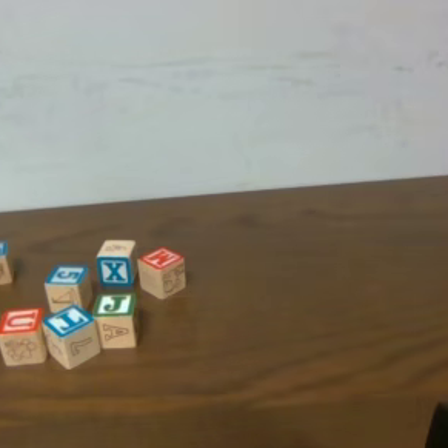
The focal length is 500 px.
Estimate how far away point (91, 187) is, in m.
0.61
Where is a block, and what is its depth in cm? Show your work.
Location: (70, 325)
Endpoints: (59, 313), (84, 361)
Span in the image = √((84 - 59)² + (361 - 313)²) = 54 px
Physical span ≈ 3.9 cm
Distance = focal length · physical span / span in the image = 500 · 3.9 / 54 = 36.1 cm
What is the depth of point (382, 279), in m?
0.43
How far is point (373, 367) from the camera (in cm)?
34.3
